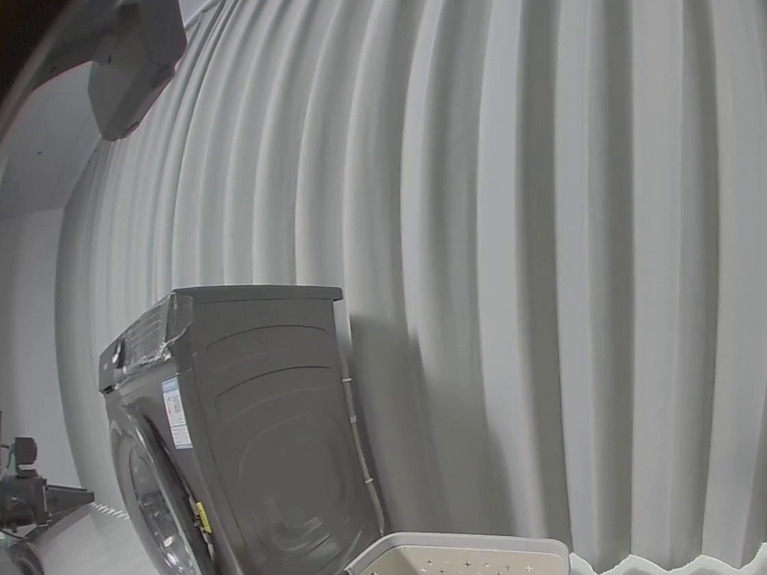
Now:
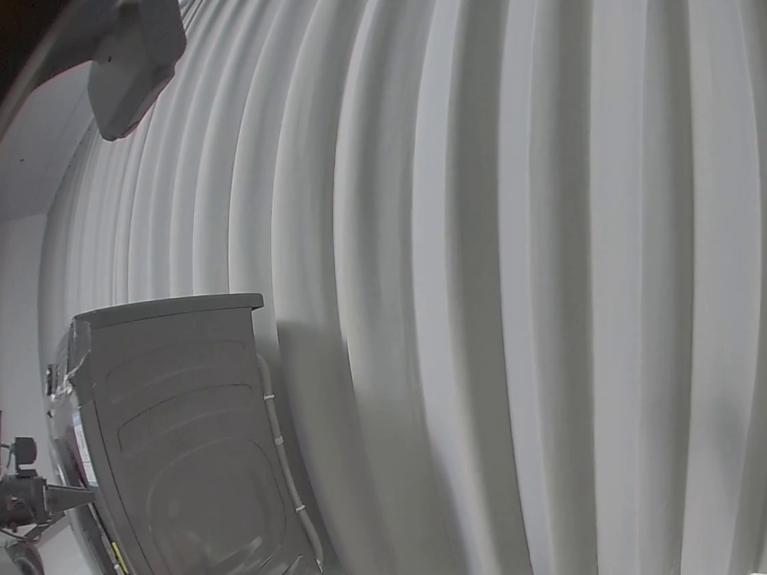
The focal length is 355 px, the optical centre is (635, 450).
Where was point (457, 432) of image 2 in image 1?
[518, 415]
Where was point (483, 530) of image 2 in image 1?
[535, 501]
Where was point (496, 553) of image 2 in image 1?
[544, 524]
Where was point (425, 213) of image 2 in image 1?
[492, 229]
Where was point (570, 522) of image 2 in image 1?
[611, 494]
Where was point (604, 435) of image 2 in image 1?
[642, 420]
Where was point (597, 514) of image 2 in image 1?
[633, 489]
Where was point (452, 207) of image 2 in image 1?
[520, 225]
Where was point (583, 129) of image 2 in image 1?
[627, 163]
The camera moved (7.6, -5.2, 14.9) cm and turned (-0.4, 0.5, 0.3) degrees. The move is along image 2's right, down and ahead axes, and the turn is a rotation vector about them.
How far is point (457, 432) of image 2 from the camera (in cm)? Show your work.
Match in image 1: (518, 415)
Lens distortion: too large to triangulate
Estimated depth ≈ 68.9 cm
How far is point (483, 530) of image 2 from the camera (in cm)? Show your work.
Match in image 1: (535, 501)
Lens distortion: too large to triangulate
Estimated depth ≈ 76.5 cm
